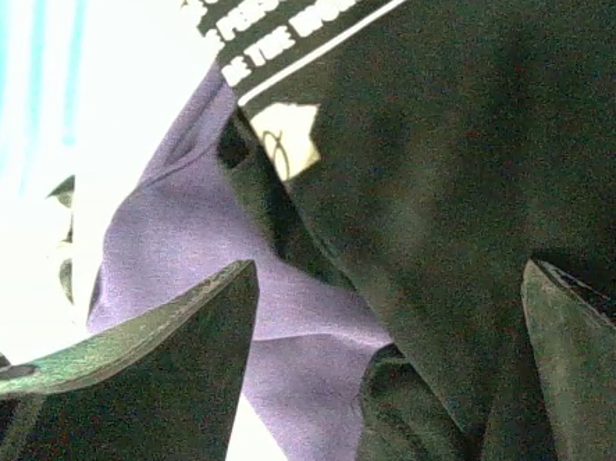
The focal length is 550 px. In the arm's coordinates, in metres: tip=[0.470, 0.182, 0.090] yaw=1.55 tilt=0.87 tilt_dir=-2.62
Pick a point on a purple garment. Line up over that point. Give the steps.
Purple garment: pixel (180, 228)
Spot straight below the gripper: (417, 243)
Error right in the picture ~ -0.081 m
Error up in the picture ~ -0.001 m
Picture right, in the arm's axes = (cos(yaw), sin(yaw)) = (cos(1.55), sin(1.55)) = (0.021, 1.000)
Picture up, in the arm's axes = (-sin(yaw), cos(yaw)) = (-1.000, 0.021)
Move = error right * picture right + error up * picture up = -0.081 * (0.021, 1.000) + (-0.001) * (-1.000, 0.021) = (-0.001, -0.081) m
New position = tip + move = (0.470, 0.182) + (-0.001, -0.081) = (0.469, 0.101) m
Distance to move = sqrt((-0.001)**2 + (-0.081)**2) = 0.081 m
Lined up already (within 0.02 m)? 0.081 >= 0.02, so no
